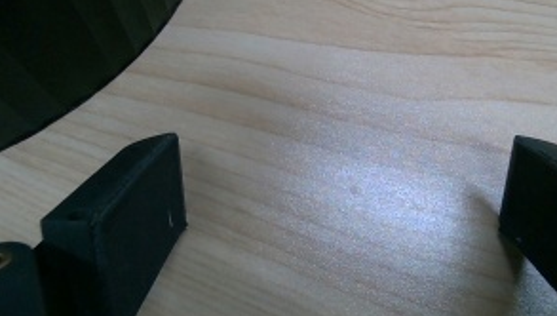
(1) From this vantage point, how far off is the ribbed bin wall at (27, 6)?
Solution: ~9.0 cm
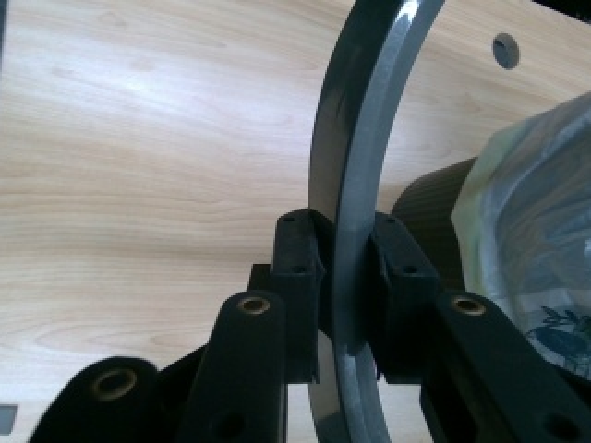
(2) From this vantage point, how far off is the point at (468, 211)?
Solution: ~29.4 cm
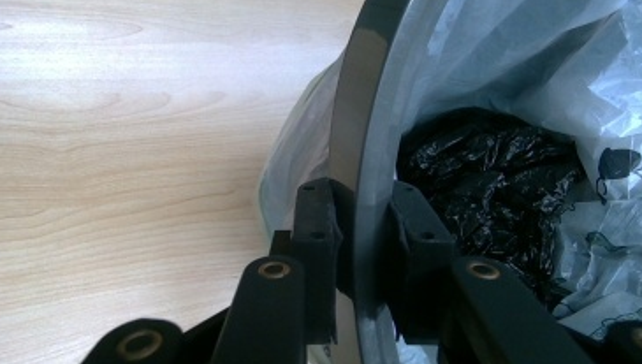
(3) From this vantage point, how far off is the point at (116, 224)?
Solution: ~33.4 cm
